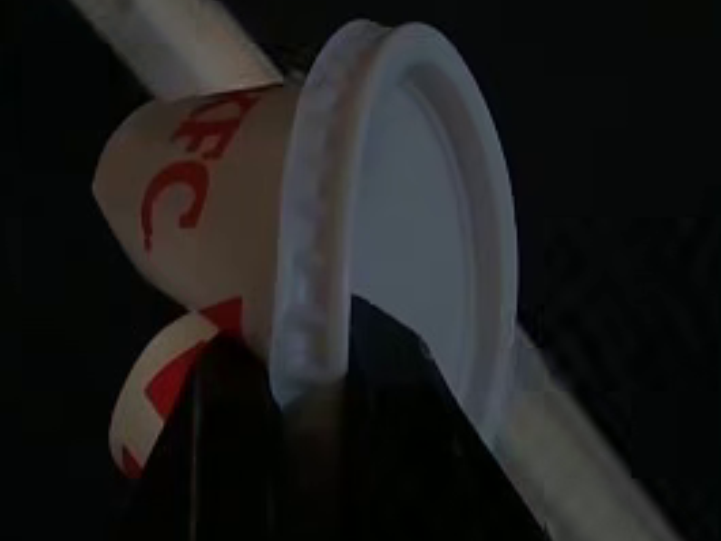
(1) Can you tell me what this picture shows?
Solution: A dim view of a KFC paper cup with a white lid, turned on its side between dark gripper fingers, with a pale strip running diagonally behind it.
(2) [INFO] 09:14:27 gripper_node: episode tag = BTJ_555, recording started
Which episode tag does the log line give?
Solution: BTJ_555
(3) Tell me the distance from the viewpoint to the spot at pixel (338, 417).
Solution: 8.9 cm
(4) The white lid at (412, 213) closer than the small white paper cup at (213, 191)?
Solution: Nope
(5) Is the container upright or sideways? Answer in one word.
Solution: Sideways
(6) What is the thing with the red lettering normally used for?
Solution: Holding food or drink
